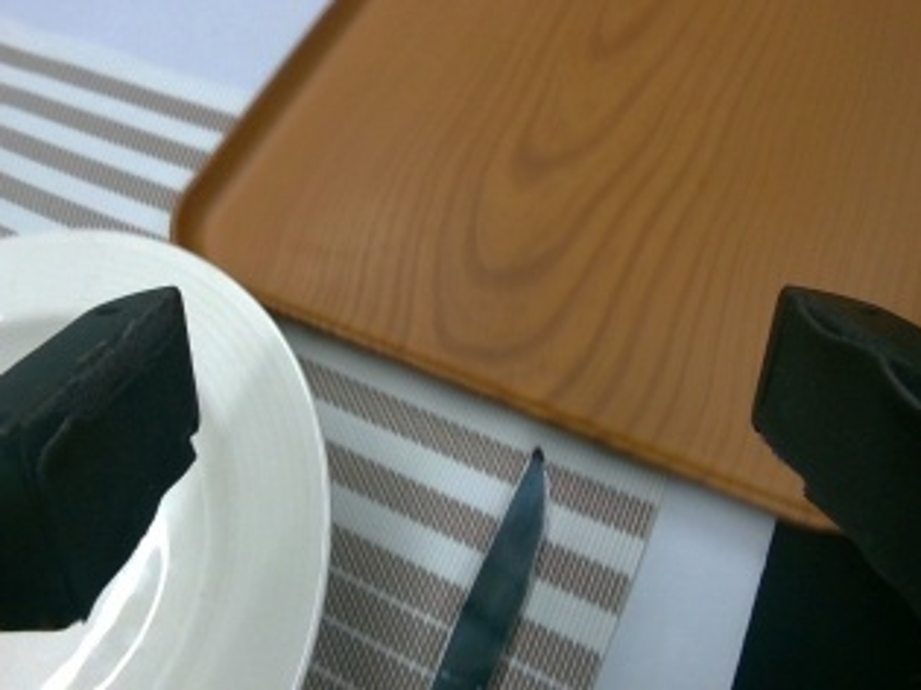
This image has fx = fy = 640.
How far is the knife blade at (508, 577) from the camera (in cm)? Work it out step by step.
Actual size ≈ 1.5 cm
Edges: (481, 566), (530, 586)
Size in pixels = sqrt((530 - 481)^2 + (586 - 566)^2) = 53 px
Distance = focal length * actual size / size in pixels = 640 * 1.5 / 53 = 18.1 cm
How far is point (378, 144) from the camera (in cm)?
26.3
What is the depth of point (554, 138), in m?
0.255
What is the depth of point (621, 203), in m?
0.237
